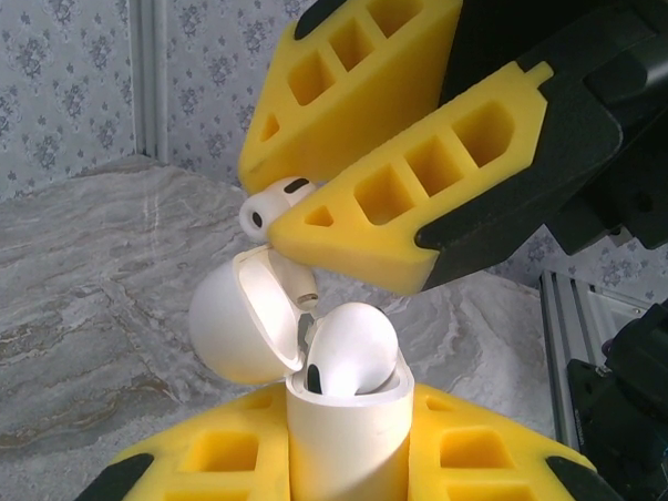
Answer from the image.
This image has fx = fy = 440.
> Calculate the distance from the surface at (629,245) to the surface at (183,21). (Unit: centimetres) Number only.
77.7
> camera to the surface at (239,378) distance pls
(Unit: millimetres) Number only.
69
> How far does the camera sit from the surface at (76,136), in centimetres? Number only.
67.6
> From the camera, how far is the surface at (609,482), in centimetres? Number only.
36.3
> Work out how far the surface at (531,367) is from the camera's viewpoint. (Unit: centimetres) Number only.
48.5
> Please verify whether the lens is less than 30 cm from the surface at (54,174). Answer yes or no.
no
